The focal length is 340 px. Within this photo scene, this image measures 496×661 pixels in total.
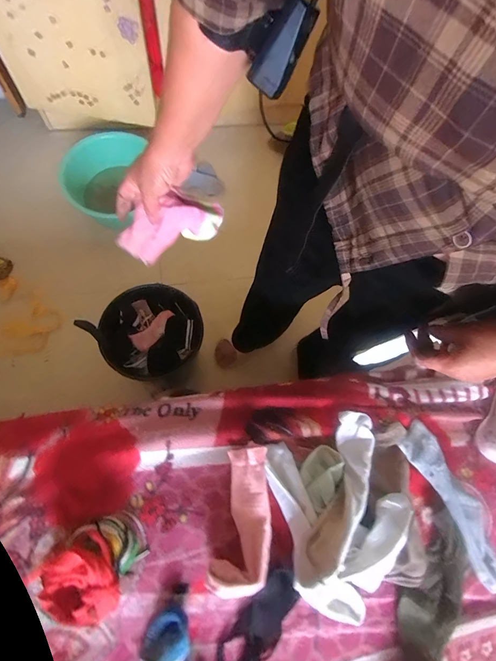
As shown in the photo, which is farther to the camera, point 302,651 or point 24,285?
point 24,285

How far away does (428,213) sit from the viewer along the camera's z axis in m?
0.242

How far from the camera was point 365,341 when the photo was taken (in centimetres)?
94.9

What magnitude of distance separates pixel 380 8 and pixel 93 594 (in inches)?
22.64

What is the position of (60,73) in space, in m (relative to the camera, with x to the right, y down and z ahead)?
(-0.578, -0.792, 1.053)

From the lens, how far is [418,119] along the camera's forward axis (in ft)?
0.509

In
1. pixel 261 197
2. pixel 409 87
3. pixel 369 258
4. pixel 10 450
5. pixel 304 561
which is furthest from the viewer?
pixel 261 197

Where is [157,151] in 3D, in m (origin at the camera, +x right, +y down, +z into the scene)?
(-0.104, -0.206, 0.391)

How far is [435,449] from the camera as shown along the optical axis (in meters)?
0.535

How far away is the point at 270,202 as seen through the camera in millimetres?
1206

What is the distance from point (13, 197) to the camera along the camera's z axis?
4.335 feet

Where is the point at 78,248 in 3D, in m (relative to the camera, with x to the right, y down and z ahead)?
(-0.645, -0.313, 1.293)

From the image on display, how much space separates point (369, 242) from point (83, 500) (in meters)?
0.514

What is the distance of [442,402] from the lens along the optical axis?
61.5 cm

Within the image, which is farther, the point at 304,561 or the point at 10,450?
the point at 10,450

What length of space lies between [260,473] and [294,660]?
0.813ft

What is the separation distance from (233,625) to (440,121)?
583mm

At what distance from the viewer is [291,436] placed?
0.552 m

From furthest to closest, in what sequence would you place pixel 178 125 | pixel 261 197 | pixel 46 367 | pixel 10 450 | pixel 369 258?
pixel 261 197
pixel 46 367
pixel 10 450
pixel 178 125
pixel 369 258

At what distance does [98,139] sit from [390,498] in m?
1.315

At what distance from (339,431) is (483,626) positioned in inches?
13.66

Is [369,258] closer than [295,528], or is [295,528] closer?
[369,258]

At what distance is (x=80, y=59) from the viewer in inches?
40.02
